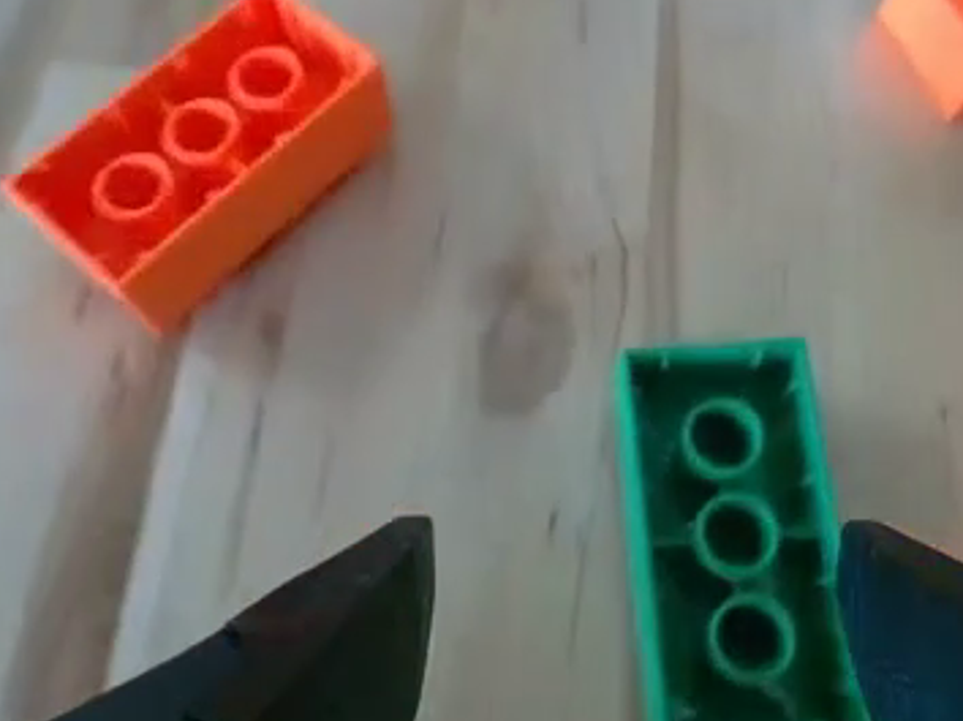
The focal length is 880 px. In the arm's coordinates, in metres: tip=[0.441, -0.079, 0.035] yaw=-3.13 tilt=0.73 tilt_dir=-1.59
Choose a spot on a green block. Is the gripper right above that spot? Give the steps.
Green block: pixel (733, 548)
Where the gripper would land: (630, 610)
Error right in the image ≈ 0.017 m
Error up in the image ≈ 0.010 m
Image right, in the arm's axes = (cos(yaw), sin(yaw)) = (cos(-3.13), sin(-3.13)) = (-1.000, -0.012)
Image up, in the arm's axes = (-sin(yaw), cos(yaw)) = (0.012, -1.000)
Move = error right × image right + error up × image up = 0.017 × (-1.000, -0.012) + 0.010 × (0.012, -1.000) = (-0.017, -0.010) m
New position = tip + move = (0.441, -0.079) + (-0.017, -0.010) = (0.424, -0.089) m
Distance to move = √((-0.017)² + (-0.010)²) = 0.01972 m
Lined up (within 0.02 m)? 0.01972 < 0.02, so yes
